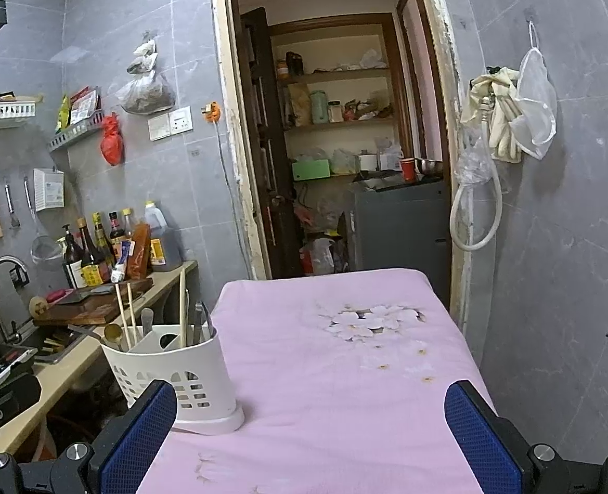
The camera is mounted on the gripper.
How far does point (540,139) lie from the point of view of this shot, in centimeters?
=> about 53 cm
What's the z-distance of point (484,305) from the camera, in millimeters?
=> about 1028 mm
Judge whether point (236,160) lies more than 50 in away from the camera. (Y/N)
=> N
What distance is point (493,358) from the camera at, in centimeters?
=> about 98 cm
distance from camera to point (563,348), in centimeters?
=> about 54 cm
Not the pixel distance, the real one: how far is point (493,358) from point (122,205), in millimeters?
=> about 1517 mm
